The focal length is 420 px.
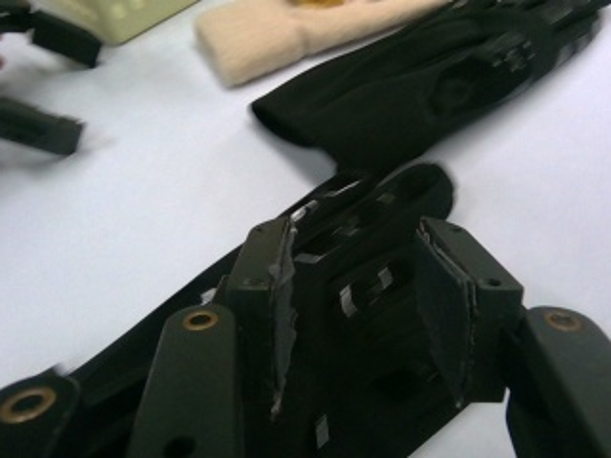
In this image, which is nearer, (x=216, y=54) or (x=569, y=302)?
(x=569, y=302)

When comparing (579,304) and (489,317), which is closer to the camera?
(489,317)

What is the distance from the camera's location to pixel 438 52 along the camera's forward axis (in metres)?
0.211

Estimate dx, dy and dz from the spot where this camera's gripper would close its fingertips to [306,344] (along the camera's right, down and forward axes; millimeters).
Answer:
(-12, 33, 30)

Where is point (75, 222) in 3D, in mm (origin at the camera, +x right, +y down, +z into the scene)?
(-117, -3, 214)

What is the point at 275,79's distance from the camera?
0.253 meters

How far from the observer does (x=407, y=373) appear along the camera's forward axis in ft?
0.437

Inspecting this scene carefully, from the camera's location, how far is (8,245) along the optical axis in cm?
21.2

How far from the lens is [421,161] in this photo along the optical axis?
0.199m

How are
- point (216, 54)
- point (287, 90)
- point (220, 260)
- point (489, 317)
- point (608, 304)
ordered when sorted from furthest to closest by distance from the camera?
point (216, 54) > point (287, 90) > point (220, 260) > point (608, 304) > point (489, 317)

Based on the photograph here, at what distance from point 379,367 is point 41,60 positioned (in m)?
0.327

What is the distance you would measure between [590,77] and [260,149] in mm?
181

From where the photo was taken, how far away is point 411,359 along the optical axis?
13.7cm

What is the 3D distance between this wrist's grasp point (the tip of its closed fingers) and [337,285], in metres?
0.051

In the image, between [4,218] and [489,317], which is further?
[4,218]

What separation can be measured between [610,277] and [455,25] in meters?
0.150

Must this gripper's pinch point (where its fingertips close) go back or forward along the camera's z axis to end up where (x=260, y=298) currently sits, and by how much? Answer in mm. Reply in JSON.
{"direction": "back", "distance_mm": 39}

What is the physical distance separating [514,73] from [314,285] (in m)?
0.146

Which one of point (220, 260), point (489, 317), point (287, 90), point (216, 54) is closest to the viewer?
point (489, 317)

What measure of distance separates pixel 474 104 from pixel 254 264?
162 millimetres

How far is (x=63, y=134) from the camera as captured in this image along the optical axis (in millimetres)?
227

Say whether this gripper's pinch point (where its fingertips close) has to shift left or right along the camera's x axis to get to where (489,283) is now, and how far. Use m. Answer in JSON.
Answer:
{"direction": "right", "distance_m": 0.020}

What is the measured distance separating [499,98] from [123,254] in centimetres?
19.6

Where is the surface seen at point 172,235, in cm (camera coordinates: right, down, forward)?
(-6.3, 0.3, 20.1)

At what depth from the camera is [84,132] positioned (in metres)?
0.254

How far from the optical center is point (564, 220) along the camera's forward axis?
0.550 ft

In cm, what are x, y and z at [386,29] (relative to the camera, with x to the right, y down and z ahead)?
(5.2, -12.8, 26.3)
